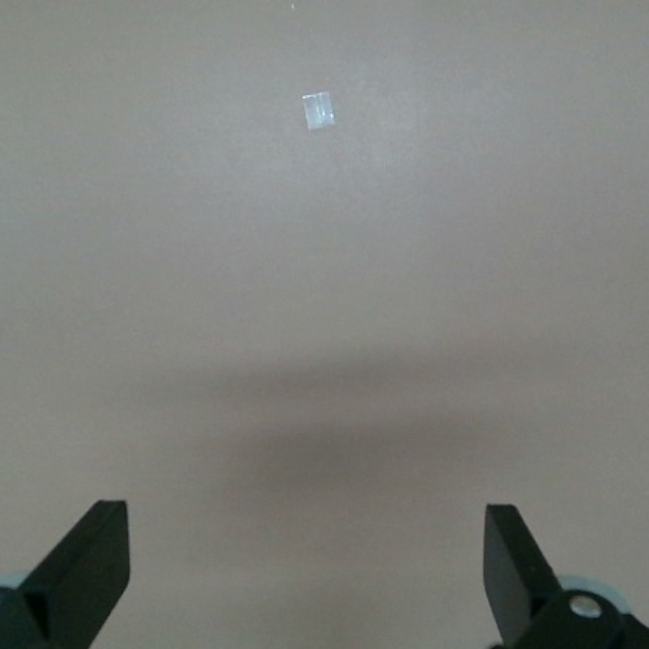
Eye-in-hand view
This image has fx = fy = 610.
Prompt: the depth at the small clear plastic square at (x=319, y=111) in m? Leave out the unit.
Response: 0.527

